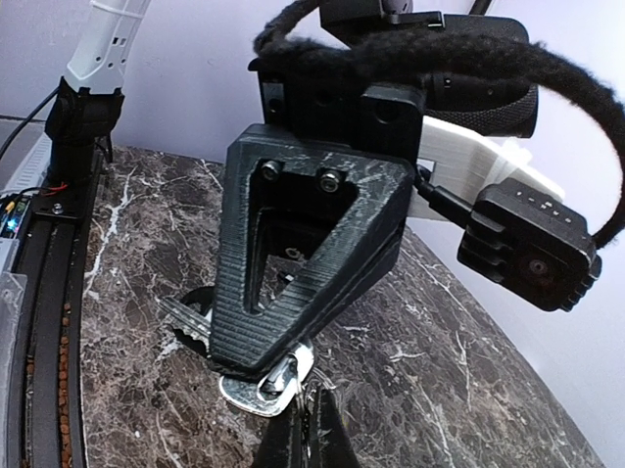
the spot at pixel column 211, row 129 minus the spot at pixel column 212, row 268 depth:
26.0 cm
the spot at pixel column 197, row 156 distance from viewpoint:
67.0 cm
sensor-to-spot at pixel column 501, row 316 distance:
62.9 cm
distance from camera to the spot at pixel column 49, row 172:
34.5 cm
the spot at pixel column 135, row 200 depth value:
42.4 cm
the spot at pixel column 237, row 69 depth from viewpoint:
59.3 cm
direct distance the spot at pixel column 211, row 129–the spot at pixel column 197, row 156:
6.5 cm
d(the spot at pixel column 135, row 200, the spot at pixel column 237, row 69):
33.9 cm
